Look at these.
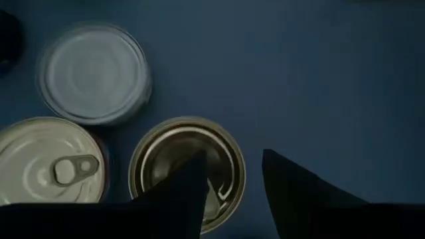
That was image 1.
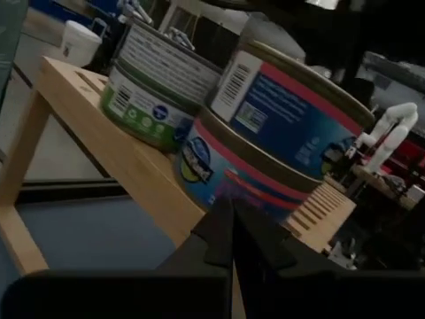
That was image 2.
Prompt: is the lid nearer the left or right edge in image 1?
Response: left

